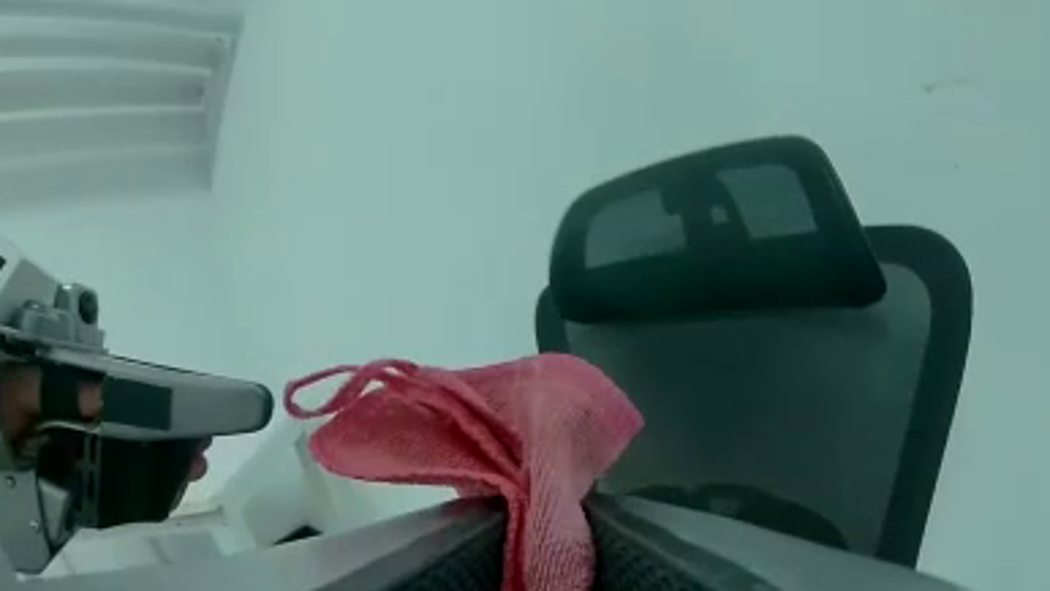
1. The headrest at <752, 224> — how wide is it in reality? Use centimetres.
about 17.8 cm
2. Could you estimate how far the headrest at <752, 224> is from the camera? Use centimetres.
about 38.3 cm
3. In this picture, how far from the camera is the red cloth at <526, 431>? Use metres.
about 0.093 m
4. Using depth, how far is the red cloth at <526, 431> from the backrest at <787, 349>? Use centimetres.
about 39.9 cm
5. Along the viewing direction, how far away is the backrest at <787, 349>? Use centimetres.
about 40.3 cm
